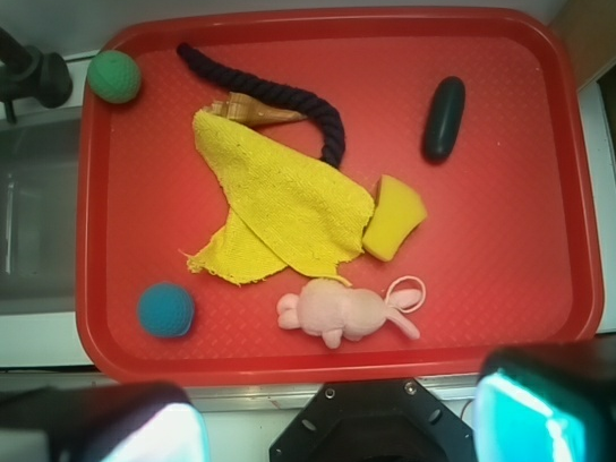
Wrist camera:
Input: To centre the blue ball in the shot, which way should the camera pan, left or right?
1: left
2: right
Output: 1
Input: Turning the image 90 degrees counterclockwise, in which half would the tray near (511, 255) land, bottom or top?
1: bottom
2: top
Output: 2
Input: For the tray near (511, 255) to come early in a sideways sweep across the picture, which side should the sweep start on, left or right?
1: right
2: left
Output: 1
